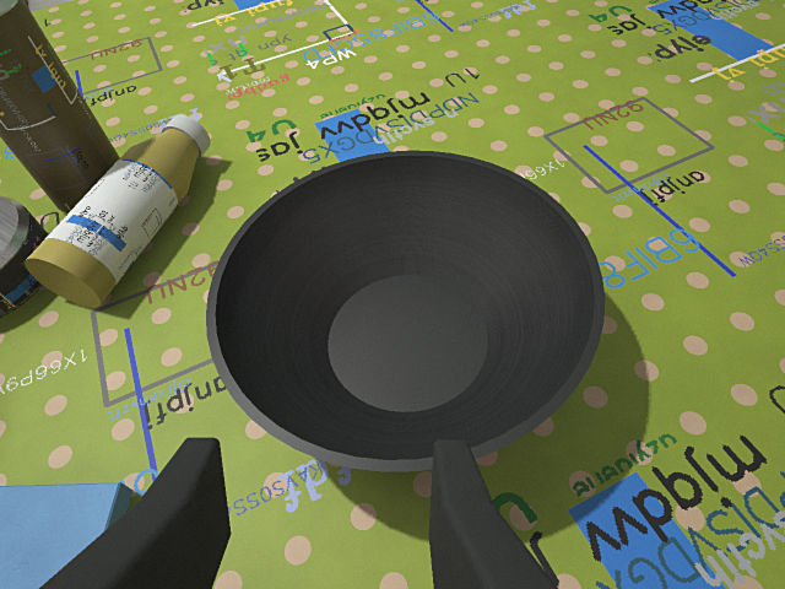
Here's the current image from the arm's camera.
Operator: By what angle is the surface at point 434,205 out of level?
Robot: 51 deg.
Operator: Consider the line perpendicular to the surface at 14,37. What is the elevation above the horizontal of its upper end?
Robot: 0 deg.
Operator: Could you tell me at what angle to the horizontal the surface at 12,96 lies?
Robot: 90 deg.
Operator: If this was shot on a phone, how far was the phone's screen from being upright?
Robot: 53 deg.
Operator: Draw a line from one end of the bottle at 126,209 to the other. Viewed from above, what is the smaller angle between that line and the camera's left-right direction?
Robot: 72 deg.
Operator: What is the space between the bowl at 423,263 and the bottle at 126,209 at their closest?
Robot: 93 mm.
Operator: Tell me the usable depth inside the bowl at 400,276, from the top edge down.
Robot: 52 mm.
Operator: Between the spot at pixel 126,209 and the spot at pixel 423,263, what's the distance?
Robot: 178 mm.
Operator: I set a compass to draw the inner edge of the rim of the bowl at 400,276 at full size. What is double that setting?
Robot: 166 mm.
